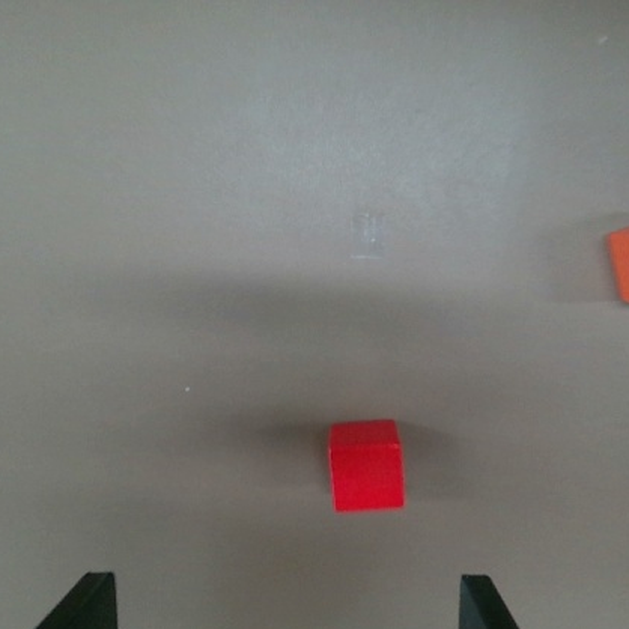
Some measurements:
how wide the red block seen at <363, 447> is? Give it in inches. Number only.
2.0
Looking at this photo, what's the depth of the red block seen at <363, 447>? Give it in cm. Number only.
40.0
